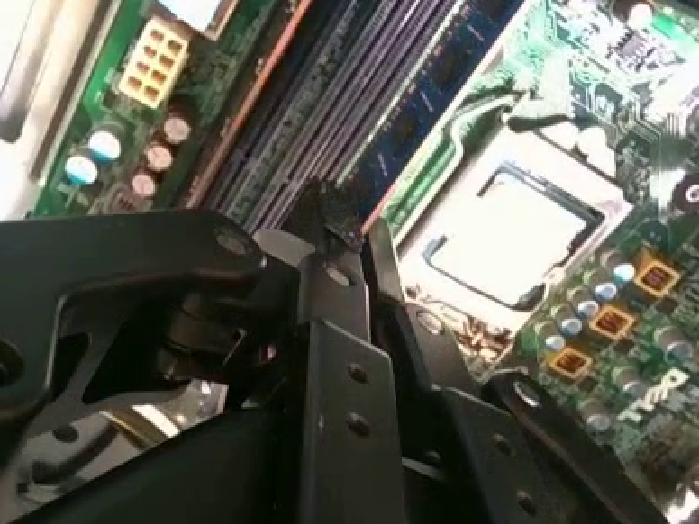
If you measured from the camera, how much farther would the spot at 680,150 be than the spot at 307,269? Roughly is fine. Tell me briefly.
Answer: 74 mm more distance.
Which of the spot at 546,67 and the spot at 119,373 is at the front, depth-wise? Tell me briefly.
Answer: Looks like the spot at 119,373.
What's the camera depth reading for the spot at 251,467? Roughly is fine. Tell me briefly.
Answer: About 79 mm from the camera.
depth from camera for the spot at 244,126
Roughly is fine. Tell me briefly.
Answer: Somewhere near 176 mm.
